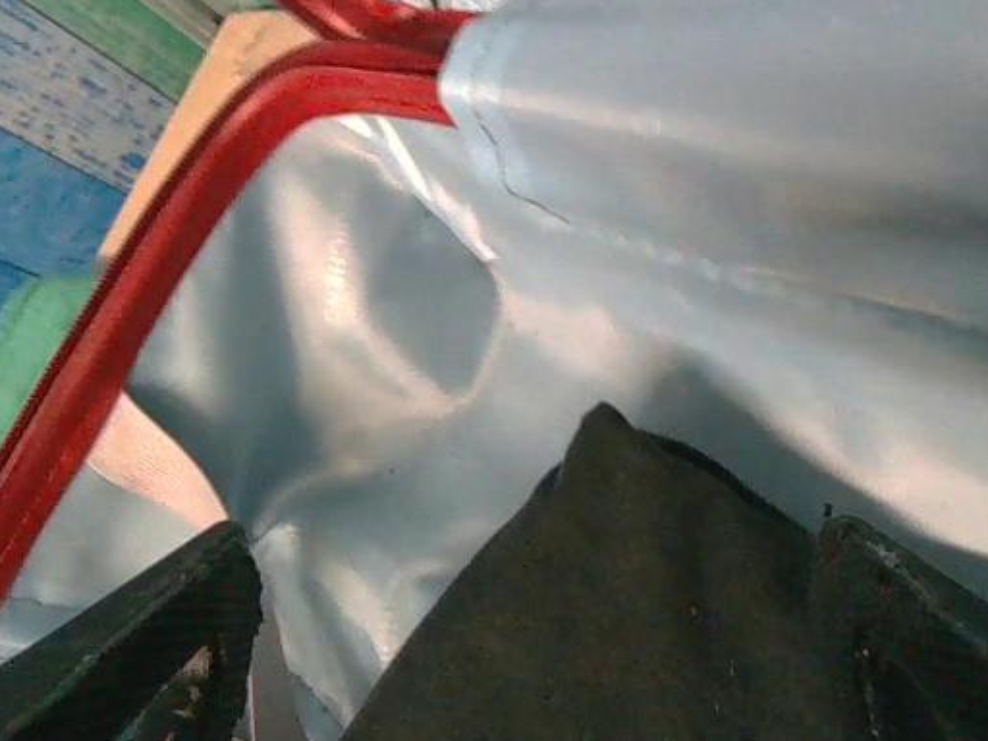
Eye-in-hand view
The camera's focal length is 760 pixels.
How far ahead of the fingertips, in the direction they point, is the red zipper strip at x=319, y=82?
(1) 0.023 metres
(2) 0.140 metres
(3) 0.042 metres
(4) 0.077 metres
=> (2) 0.140 metres
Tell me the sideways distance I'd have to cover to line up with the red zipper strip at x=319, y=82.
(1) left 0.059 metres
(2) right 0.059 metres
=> (1) left 0.059 metres
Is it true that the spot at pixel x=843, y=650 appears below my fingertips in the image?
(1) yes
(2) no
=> (1) yes
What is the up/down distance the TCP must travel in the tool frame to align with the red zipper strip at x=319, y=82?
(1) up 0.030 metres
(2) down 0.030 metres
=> (1) up 0.030 metres
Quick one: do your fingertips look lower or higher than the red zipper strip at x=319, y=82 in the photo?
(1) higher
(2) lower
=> (2) lower
